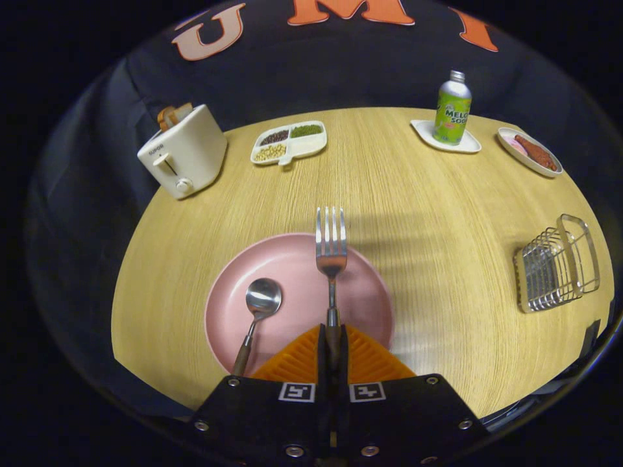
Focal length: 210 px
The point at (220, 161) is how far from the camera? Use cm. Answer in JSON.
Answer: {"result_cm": 43.4}
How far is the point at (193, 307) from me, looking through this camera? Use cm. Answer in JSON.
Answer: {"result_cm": 26.0}
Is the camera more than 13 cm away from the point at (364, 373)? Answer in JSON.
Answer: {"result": false}
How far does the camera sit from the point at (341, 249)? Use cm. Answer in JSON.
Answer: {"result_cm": 15.8}
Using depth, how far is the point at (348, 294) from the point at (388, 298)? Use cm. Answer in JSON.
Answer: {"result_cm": 4.6}
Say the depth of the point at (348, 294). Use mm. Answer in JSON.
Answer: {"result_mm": 217}
